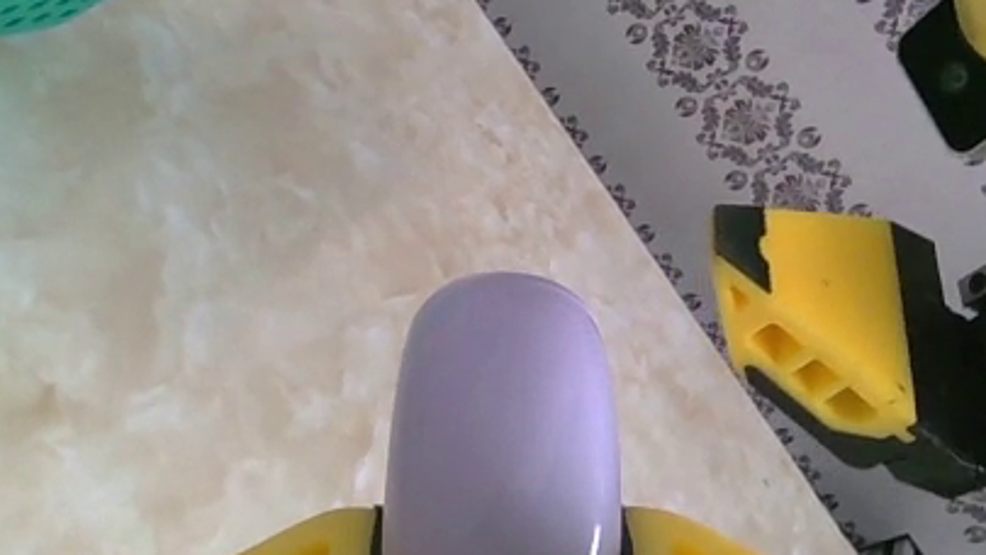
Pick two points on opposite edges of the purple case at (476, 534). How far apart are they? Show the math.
True size ≈ 2.0 cm
Endpoints: (373, 534), (624, 534)
Size in the image = 624 - 373 = 251 px
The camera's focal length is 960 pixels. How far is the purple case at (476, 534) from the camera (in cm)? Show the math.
Distance = focal length × true size / size in the image = 960 × 2.0 / 251 = 7.6 cm
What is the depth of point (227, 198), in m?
0.36
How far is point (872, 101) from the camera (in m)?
0.59
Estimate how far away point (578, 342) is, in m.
0.08
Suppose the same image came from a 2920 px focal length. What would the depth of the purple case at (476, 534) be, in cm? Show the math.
Distance = focal length × true size / size in the image = 2920 × 2.0 / 251 = 23.3 cm
